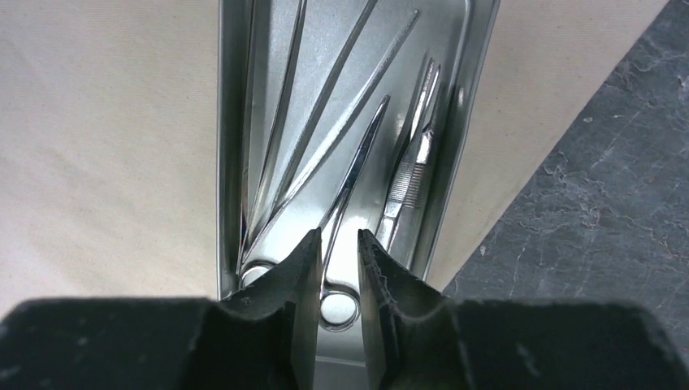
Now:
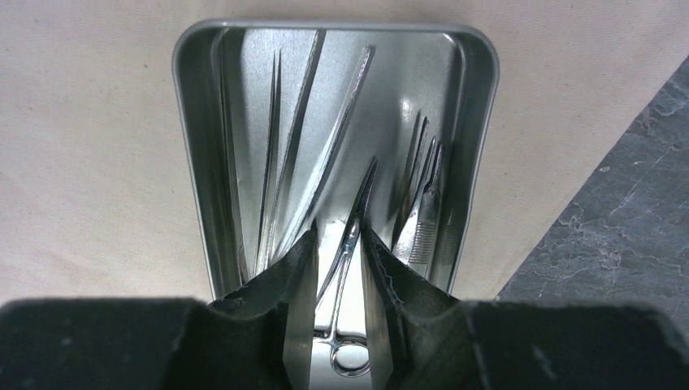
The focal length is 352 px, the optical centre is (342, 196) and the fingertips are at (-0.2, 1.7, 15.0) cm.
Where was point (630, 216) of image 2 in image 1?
[609, 171]
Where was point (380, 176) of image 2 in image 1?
[386, 112]
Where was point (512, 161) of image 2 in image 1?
[505, 98]
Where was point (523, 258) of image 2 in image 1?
[509, 202]
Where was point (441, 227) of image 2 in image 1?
[437, 166]
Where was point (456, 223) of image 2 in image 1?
[451, 156]
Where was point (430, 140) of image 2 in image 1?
[433, 78]
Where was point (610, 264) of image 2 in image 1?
[589, 221]
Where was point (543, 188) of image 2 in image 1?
[533, 127]
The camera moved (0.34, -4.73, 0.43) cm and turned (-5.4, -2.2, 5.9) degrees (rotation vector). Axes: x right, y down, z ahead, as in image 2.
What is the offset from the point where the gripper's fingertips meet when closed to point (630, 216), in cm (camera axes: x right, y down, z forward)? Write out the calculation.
Match in image 1: (609, 171)
Lens distortion: small
With the camera's turn undone = (609, 171) rotated by (5.4, 2.2, -5.9) degrees = (629, 107)
Disparity in y = 107 − 216 = -109 px
Pixels from centre = 107 − 196 = -89 px
Depth = (focal length × move down − pixels from centre × move ahead) ÷ disparity = (352 × (-4.73) − (-89) × 0.43) ÷ (-109) = (-1664.96 − (-38.27)) ÷ (-109) = -1626.69 ÷ (-109) = 14.9 cm
Right of the camera = (x − centre x) × depth ÷ focal length = (630 − 342) × 14.9 ÷ 352 = 12.2 cm
Down from the camera = (y − centre y) × depth ÷ focal length = (216 − 196) × 14.9 ÷ 352 = 0.8 cm
From the fingertips = (right, down, depth) − fingertips = (12.2, 0.8, 14.9) − (-0.2, 1.7, 15.0) = (12.4, -0.9, -0.1) cm
Between the fingers? no
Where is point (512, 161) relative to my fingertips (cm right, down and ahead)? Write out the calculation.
Match in image 1: (505, 98)
Lens distortion: small
With the camera's turn undone = (505, 98) rotated by (5.4, 2.2, -5.9) degrees = (514, 41)
Disparity in y = 41 − 161 = -120 px
Pixels from centre = 41 − 196 = -155 px
Depth = (focal length × move down − pixels from centre × move ahead) ÷ disparity = (352 × (-4.73) − (-155) × 0.43) ÷ (-120) = (-1664.96 − (-66.65)) ÷ (-120) = -1598.31 ÷ (-120) = 13.3 cm
Right of the camera = (x − centre x) × depth ÷ focal length = (512 − 342) × 13.3 ÷ 352 = 6.4 cm
Down from the camera = (y − centre y) × depth ÷ focal length = (161 − 196) × 13.3 ÷ 352 = -1.3 cm
From the fingertips = (right, down, depth) − fingertips = (6.4, -1.3, 13.3) − (-0.2, 1.7, 15.0) = (6.6, -3.0, -1.7) cm
Between the fingers? no
